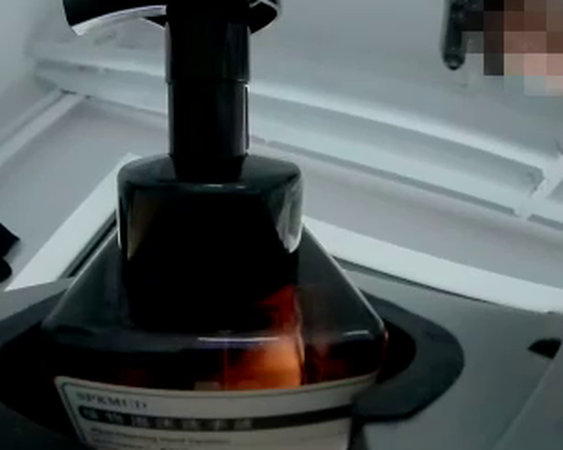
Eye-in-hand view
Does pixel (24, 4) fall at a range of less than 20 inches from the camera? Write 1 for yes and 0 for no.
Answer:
0
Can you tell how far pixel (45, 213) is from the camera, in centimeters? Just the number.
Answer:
112.2
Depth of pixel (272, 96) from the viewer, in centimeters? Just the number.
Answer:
113.2
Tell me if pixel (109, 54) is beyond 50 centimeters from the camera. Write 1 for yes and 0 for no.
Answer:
1
